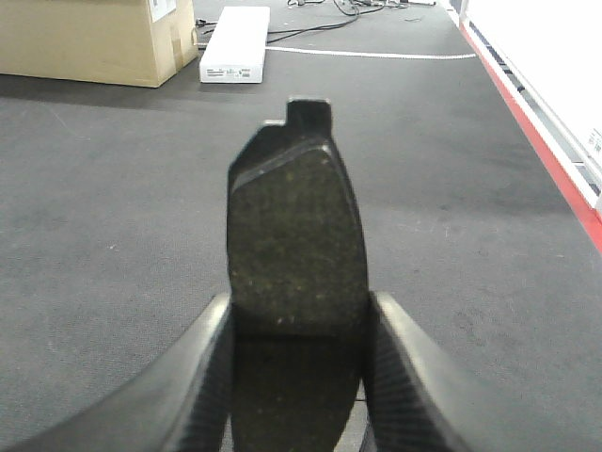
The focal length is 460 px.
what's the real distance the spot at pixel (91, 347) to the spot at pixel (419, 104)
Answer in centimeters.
About 78.5 centimeters
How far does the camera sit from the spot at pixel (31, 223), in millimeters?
About 620 millimeters
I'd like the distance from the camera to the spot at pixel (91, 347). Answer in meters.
About 0.457 meters
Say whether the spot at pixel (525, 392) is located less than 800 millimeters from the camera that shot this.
Yes
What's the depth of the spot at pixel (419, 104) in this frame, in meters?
About 0.988 meters
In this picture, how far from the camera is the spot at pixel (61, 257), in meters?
About 0.567 meters
